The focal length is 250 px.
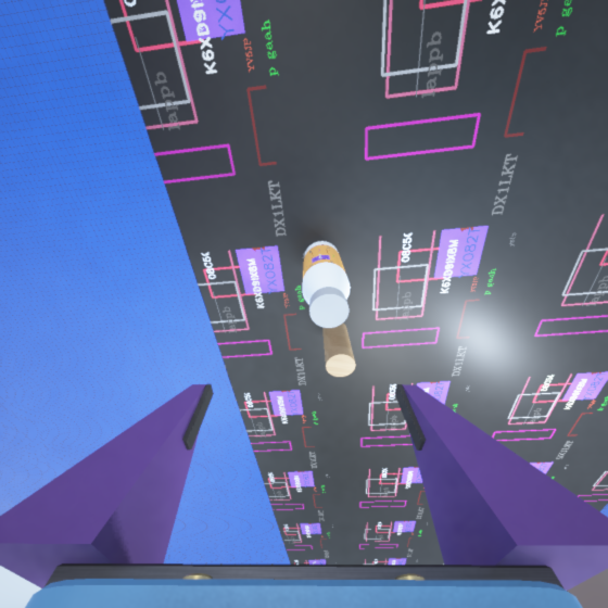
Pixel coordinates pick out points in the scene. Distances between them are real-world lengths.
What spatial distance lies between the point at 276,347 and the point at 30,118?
56.25 inches

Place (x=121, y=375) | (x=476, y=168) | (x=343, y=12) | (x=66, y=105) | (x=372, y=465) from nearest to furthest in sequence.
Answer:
(x=343, y=12), (x=476, y=168), (x=372, y=465), (x=66, y=105), (x=121, y=375)

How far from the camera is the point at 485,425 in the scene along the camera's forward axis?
44.4 centimetres

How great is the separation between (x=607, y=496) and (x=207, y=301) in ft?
3.107

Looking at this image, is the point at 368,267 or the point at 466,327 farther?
the point at 466,327

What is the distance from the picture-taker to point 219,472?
7.028ft

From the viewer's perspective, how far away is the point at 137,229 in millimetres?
1162

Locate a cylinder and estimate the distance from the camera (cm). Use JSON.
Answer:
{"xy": [338, 351], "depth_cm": 28.5}

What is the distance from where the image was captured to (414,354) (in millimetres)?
370

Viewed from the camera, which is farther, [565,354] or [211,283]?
[565,354]

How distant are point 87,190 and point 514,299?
1.529 meters

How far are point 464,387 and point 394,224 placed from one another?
0.984ft

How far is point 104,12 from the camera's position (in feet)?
2.700

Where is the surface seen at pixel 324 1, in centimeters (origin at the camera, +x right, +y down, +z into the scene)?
(1.6, -24.5, 20.0)

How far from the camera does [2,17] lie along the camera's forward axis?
833 millimetres

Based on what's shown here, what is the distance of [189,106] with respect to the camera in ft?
0.766

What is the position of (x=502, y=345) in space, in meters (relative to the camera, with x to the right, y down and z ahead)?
(0.290, 0.061, 0.360)

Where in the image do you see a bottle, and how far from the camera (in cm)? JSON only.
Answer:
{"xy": [325, 285], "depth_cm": 19.8}

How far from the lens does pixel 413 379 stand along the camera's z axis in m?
0.394
